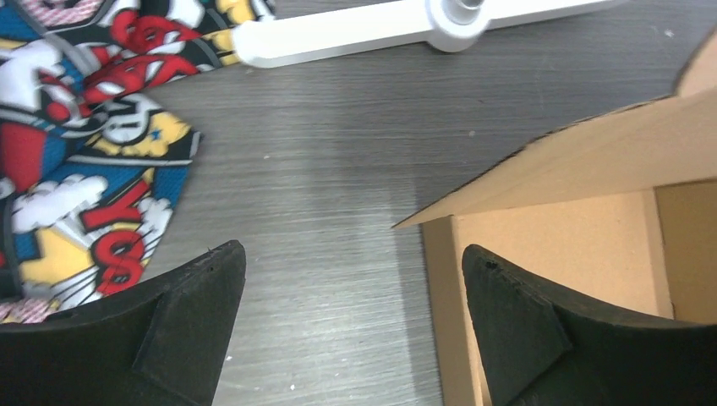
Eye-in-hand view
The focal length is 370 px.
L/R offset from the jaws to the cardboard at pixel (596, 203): Right: 0.237 m
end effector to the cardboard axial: 0.148 m
